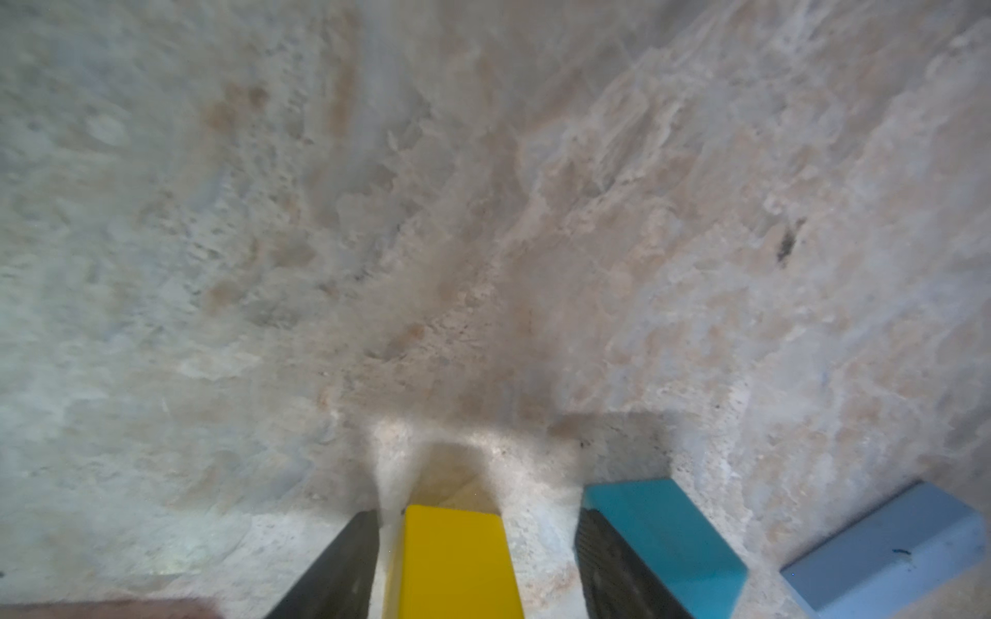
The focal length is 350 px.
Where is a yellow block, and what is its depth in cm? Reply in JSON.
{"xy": [455, 563], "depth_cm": 8.8}
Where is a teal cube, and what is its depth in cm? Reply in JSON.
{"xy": [665, 536], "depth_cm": 9.1}
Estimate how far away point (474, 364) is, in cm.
8.8
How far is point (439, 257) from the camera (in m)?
0.078
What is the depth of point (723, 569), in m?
0.084
